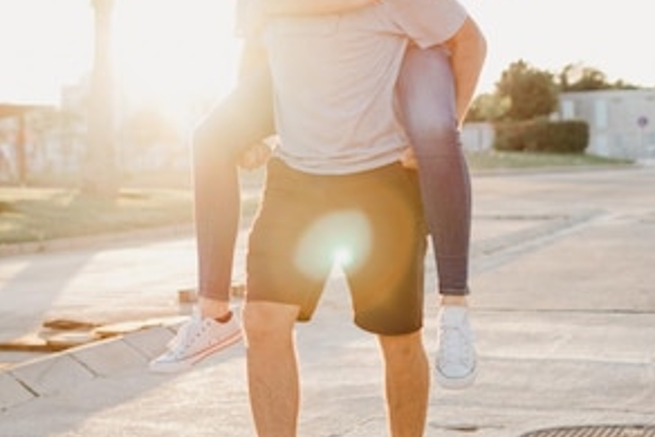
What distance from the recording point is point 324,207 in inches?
137

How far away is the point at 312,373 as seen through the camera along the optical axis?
6.62 metres

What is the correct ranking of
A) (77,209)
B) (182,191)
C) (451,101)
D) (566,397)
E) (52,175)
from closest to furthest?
1. (451,101)
2. (566,397)
3. (77,209)
4. (182,191)
5. (52,175)

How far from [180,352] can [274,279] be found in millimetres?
307

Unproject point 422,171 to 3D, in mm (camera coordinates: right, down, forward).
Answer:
(239, -119, 3367)

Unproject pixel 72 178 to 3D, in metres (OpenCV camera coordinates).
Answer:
(-9.43, -1.49, 49.25)

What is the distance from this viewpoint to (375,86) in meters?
3.43

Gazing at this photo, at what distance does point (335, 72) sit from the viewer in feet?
11.3

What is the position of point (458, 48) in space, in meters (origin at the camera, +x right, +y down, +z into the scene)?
(0.34, -0.45, 3.50)

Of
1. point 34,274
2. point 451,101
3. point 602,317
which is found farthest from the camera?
point 34,274

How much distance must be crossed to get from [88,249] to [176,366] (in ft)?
49.5

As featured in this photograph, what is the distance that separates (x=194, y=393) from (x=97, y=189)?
1946 cm

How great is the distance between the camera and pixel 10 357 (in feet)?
24.5

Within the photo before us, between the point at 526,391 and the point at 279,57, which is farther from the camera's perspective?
the point at 526,391

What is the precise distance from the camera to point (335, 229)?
137 inches

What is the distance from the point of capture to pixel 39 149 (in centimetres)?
6585

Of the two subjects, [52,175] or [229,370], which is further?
[52,175]

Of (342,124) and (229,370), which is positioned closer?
(342,124)

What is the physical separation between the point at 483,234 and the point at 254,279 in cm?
1334

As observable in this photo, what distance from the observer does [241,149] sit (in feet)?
11.7

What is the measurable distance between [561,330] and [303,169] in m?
4.83

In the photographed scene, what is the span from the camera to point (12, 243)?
17873 millimetres

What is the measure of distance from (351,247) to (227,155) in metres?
0.42
